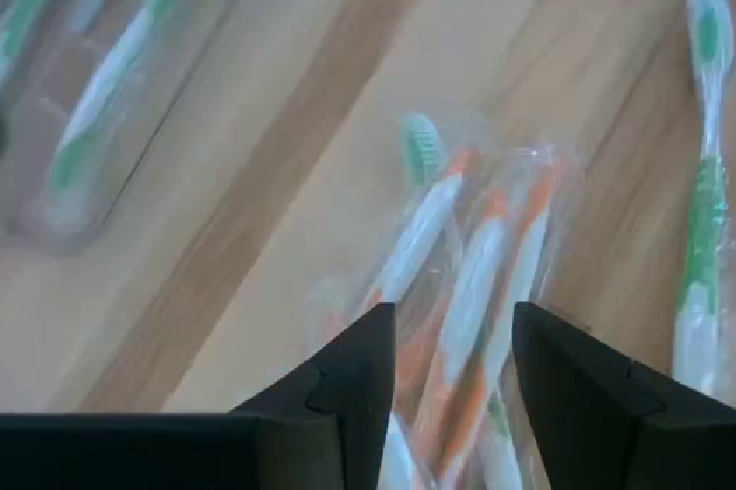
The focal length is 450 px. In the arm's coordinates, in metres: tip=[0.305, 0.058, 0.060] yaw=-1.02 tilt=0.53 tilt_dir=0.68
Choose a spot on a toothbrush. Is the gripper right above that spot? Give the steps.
Toothbrush: at (462, 324)
Where the gripper would land: (460, 321)
Offset right in the picture ≈ 0.001 m
Offset up in the picture ≈ -0.001 m
Picture right, in the arm's axes = (cos(yaw), sin(yaw)) = (cos(-1.02), sin(-1.02)) = (0.523, -0.852)
Picture up, in the arm's axes = (-sin(yaw), cos(yaw)) = (0.852, 0.523)
Move = offset right × picture right + offset up × picture up = 0.001 × (0.523, -0.852) + (-0.001) × (0.852, 0.523) = (0.000, -0.001) m
Goal = tip + move = (0.305, 0.058) + (0.000, -0.001) = (0.305, 0.057) m
Distance to move = √(0.000² + (-0.001)²) = 0.001 m
Lined up (within 0.02 m)? 0.001 < 0.02, so yes
